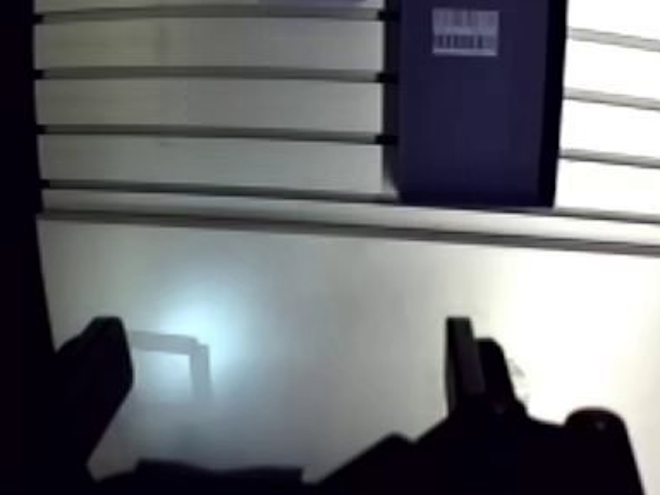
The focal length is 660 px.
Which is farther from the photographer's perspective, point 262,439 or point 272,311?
point 262,439

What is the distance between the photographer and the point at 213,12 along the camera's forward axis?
0.507m

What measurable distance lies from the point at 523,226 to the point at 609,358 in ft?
0.505

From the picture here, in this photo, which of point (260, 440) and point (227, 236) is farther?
point (260, 440)

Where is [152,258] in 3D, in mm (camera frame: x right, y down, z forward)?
(-157, 9, 566)

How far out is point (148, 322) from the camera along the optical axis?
58.8 cm

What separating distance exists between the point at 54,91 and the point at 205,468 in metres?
0.392

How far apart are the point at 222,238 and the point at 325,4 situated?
21.0 cm

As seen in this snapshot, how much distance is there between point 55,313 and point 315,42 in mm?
350

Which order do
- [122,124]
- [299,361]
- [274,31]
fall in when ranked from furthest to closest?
[299,361], [122,124], [274,31]

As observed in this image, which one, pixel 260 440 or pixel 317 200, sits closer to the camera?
pixel 317 200

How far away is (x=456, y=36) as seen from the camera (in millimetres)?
485

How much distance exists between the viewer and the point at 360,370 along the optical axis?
58.7 cm

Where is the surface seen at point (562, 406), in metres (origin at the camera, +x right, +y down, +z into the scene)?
(0.218, 0.151, 0.582)

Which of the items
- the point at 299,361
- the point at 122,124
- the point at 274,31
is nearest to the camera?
the point at 274,31

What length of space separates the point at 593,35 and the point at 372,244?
0.253 meters

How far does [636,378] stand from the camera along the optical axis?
566 millimetres

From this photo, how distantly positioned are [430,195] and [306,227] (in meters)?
0.107

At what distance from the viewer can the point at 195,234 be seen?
55.5 cm

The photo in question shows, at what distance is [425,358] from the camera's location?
57.8 cm

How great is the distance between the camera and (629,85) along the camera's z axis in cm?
48.7

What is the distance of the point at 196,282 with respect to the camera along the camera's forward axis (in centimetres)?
57.0

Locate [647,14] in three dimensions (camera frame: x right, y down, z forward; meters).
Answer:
(0.253, -0.192, 0.466)
